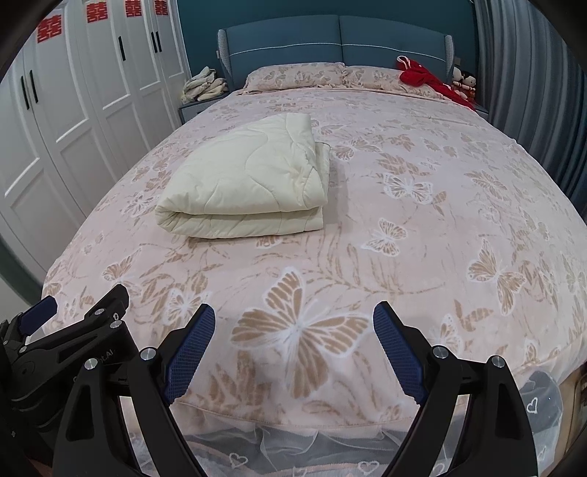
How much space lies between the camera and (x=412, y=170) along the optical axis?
1.464 feet

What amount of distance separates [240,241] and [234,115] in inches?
31.92

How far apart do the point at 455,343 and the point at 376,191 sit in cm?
29.6

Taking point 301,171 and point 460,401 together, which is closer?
point 460,401

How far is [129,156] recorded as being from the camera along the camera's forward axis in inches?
44.93

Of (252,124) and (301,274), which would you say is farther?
(252,124)

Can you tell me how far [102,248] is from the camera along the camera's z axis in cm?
36.1

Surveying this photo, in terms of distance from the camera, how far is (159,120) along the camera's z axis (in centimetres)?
136.3

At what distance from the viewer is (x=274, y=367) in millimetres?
216

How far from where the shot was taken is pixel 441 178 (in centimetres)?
42.0

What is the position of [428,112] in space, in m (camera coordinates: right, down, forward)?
(0.647, -0.650, 0.824)

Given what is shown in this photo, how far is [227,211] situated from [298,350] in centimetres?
19.8

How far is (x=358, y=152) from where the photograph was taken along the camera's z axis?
0.511m

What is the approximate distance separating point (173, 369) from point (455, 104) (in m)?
1.753

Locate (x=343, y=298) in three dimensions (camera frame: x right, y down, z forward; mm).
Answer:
(57, 62, 262)

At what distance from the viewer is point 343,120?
0.689 metres

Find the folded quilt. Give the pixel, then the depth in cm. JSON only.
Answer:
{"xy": [250, 180], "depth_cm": 28.9}

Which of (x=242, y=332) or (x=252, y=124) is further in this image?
(x=252, y=124)
